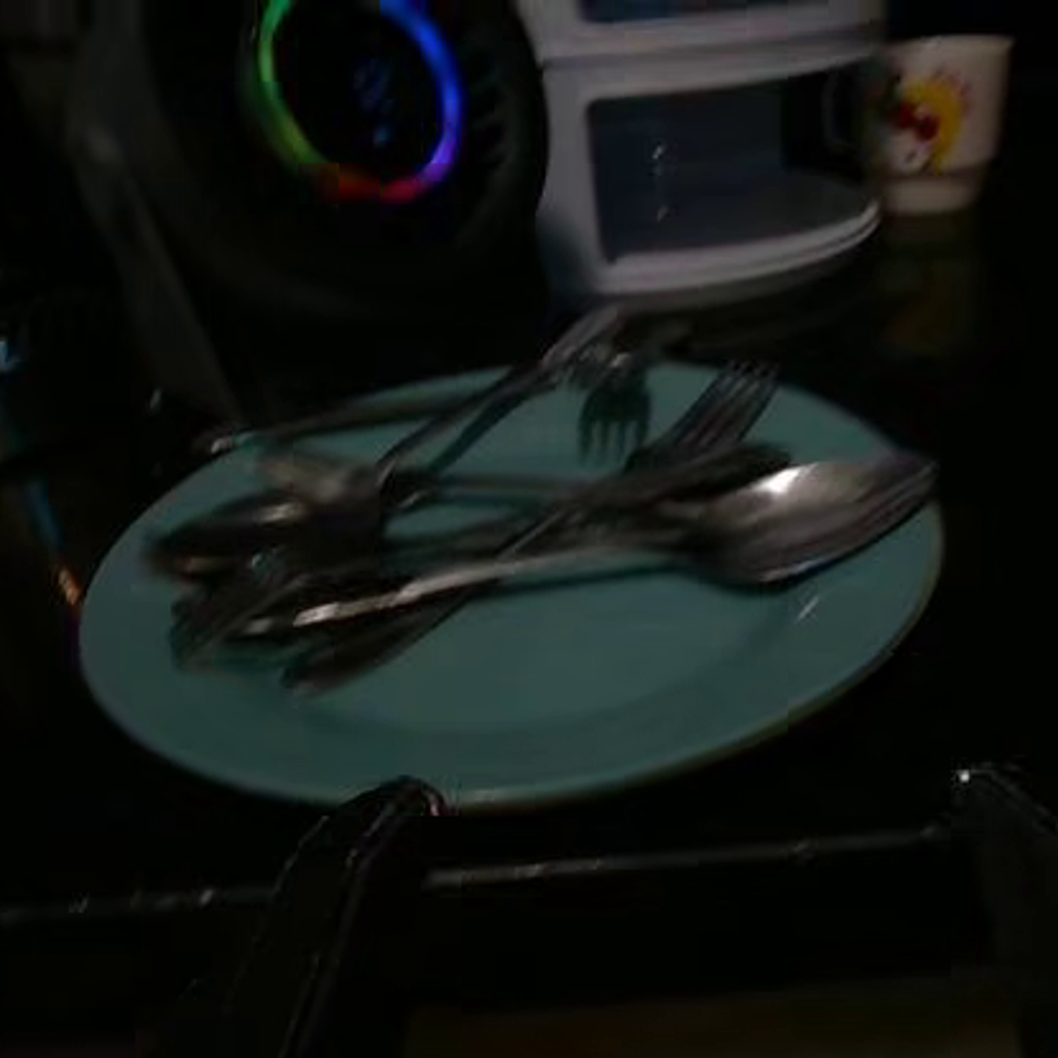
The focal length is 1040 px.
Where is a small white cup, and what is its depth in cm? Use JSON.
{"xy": [939, 100], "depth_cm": 57.0}
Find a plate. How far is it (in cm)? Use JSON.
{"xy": [587, 687], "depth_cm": 24.4}
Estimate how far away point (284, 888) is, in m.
0.09
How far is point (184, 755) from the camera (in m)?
0.21
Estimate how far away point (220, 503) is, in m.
0.31
